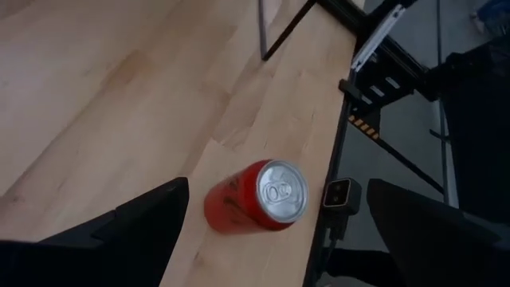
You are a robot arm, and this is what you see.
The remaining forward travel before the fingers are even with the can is 8.5 cm.
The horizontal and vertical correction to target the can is 1.1 cm left and 6.0 cm down.
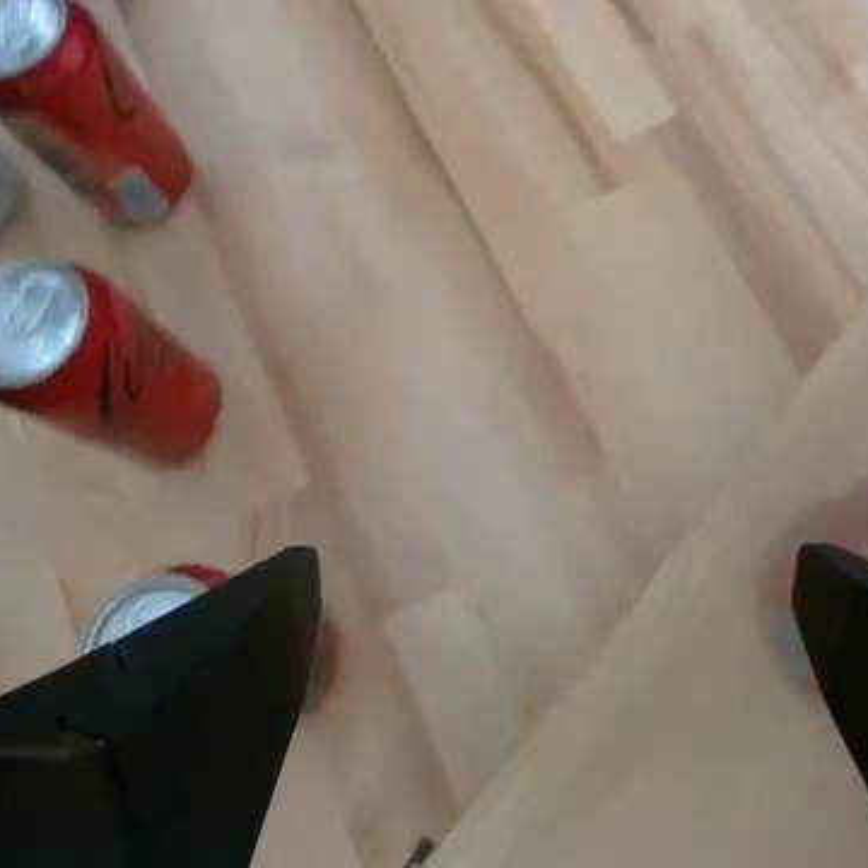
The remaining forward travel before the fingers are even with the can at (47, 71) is 28.3 cm.
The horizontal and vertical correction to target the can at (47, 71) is 20.8 cm left and 8.8 cm up.
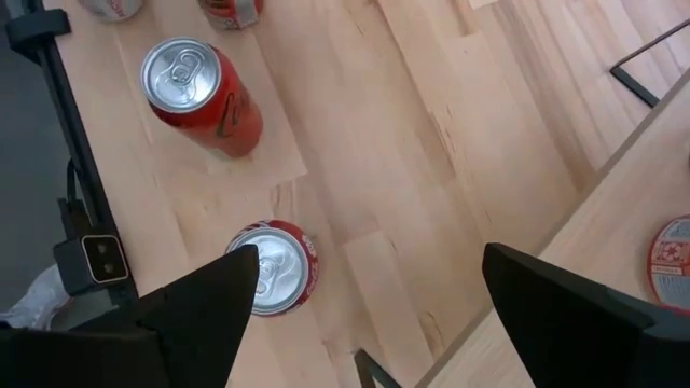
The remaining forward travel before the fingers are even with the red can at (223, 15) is 29.0 cm.
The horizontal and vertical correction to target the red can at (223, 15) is 12.8 cm left and 10.3 cm up.
